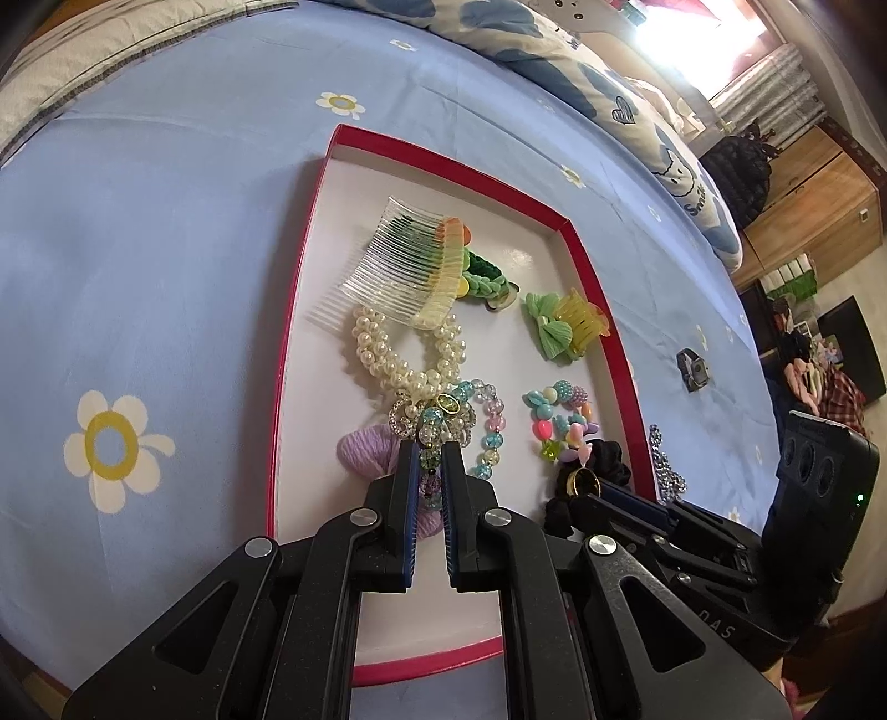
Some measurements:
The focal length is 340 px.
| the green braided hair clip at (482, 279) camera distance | 19.4 cm |
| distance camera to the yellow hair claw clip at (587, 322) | 20.4 cm |
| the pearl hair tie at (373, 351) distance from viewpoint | 14.4 cm |
